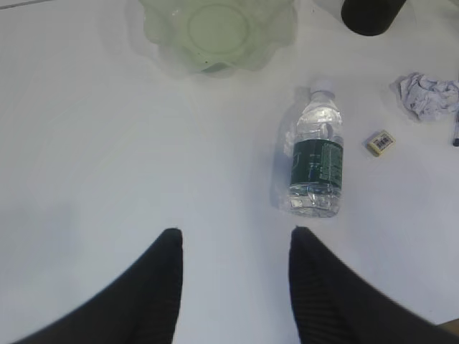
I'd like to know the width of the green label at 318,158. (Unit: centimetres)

Maybe 5.6 centimetres.

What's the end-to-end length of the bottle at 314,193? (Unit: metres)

My estimate is 0.176 metres.

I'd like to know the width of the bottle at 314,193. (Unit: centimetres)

Best guess: 5.6 centimetres.

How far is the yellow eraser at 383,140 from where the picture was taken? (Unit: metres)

0.469 metres from the camera.

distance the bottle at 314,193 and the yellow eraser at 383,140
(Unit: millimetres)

The distance is about 143 millimetres.

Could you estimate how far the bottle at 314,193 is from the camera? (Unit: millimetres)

400 millimetres, roughly.

